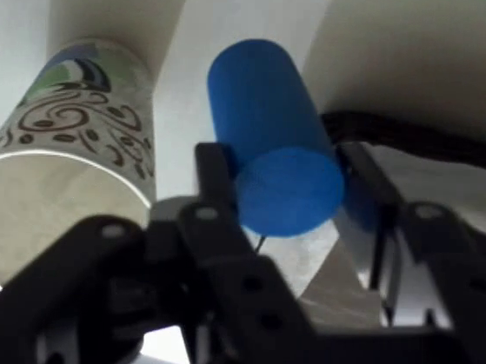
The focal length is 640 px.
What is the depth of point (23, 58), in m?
0.343
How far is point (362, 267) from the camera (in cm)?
14.5
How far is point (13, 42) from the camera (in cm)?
33.8
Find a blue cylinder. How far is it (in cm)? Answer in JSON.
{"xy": [271, 135], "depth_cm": 15.5}
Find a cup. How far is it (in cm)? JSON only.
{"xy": [63, 169], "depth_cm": 25.6}
